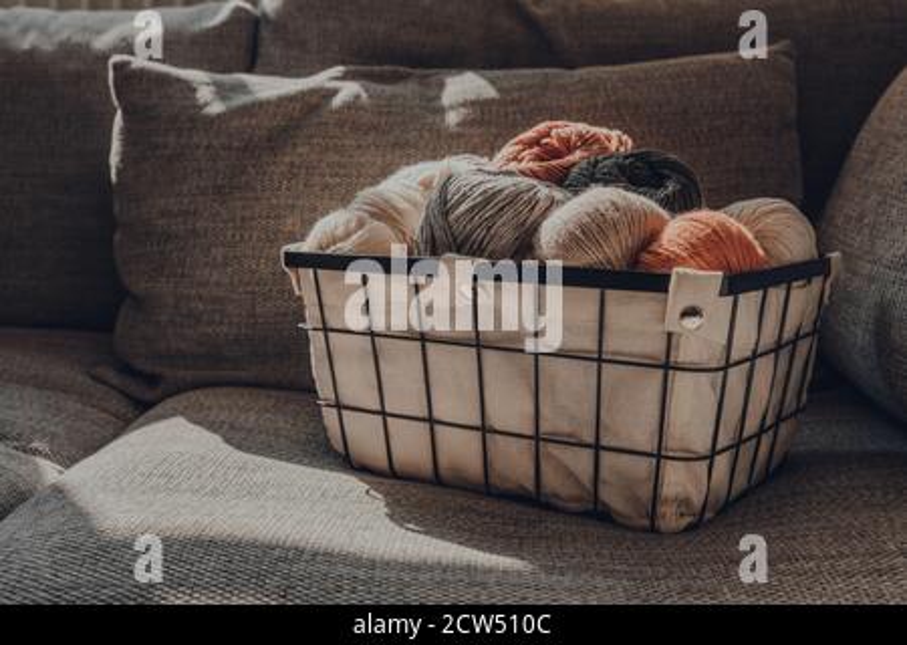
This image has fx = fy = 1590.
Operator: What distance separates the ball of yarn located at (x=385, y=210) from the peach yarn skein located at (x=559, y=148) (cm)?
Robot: Approximately 14.3 cm.
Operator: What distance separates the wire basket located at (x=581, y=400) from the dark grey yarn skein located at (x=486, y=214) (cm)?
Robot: Approximately 14.3 cm.
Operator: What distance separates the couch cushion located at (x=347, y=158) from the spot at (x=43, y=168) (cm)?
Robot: Approximately 35.5 cm.
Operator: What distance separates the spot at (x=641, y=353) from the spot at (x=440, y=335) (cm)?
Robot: Approximately 15.0 cm.
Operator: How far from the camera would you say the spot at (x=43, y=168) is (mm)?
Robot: Approximately 1570 mm.
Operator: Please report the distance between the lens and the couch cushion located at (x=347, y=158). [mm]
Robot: Approximately 1402 mm.
